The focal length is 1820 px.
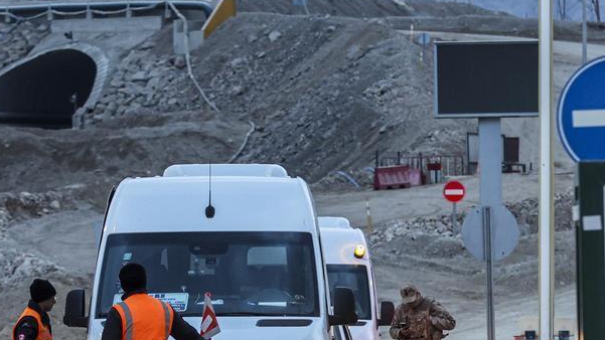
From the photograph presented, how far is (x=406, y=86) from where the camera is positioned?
75638mm

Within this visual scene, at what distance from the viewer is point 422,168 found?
64.6m

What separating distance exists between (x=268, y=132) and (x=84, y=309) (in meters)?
62.0

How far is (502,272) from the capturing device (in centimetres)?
5086

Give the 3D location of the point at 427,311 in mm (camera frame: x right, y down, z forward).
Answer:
(1422, 1611, 20659)

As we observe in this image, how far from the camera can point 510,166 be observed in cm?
6121

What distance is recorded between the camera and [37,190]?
74.1m

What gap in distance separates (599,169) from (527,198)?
157 feet

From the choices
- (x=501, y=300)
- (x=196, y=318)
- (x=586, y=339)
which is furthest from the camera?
(x=501, y=300)

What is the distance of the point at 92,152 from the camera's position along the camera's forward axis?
251 ft

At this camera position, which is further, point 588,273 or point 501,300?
point 501,300

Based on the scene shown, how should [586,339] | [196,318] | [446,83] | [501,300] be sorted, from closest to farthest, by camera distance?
[586,339] → [196,318] → [446,83] → [501,300]

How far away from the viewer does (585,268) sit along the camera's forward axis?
840 centimetres

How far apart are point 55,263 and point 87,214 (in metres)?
10.8

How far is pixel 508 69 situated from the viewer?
2641cm

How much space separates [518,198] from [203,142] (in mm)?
23885

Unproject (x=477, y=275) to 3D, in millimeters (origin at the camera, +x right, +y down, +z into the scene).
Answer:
(4956, 2974, 51309)

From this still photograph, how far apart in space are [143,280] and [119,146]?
206 feet

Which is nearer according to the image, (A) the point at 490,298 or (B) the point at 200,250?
(B) the point at 200,250

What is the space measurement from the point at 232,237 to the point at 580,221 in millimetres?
7916

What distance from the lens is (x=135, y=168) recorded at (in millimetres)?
73701

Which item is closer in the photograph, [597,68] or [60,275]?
[597,68]

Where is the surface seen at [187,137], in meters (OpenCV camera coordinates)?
(-4.83, -1.37, 76.82)
